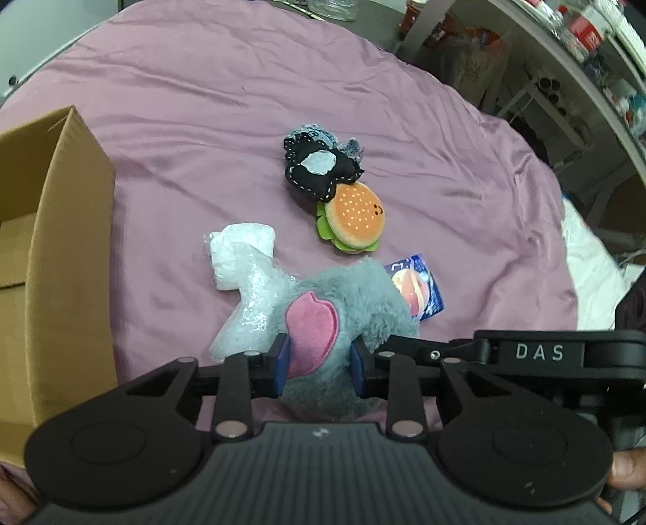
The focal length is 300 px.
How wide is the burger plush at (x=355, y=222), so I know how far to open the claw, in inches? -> 2.0 inches
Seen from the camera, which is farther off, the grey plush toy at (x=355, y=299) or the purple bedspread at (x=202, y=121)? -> the purple bedspread
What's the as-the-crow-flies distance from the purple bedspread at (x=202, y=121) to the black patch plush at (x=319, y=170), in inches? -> 5.3 inches
